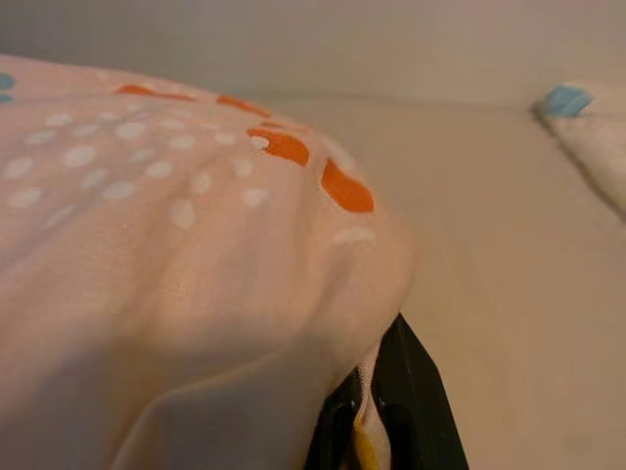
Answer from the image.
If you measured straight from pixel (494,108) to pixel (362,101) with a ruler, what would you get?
They're about 11.9 inches apart.
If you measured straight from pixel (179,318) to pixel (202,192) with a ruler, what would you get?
They're about 1.2 inches apart.
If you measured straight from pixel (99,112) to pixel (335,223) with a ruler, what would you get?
They're about 3.3 inches apart.
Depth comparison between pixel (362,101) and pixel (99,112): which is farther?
It would be pixel (362,101).
